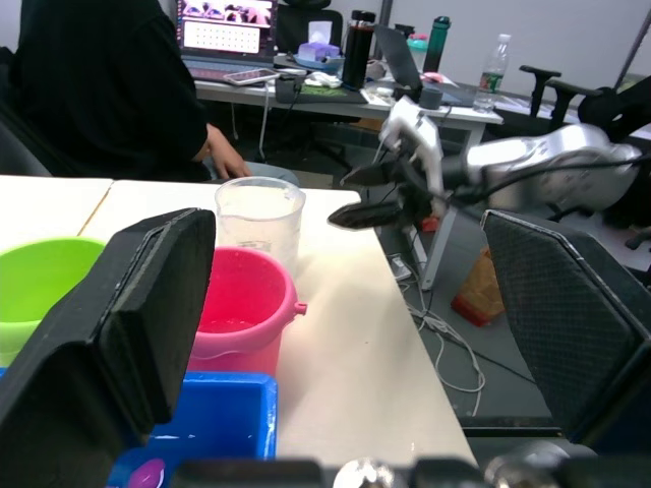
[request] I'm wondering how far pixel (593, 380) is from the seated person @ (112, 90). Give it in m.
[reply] about 0.964 m
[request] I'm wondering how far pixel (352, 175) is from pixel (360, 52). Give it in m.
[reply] about 0.721 m
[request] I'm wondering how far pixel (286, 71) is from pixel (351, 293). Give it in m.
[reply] about 0.838 m
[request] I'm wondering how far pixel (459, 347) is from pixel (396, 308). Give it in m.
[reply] about 1.121 m
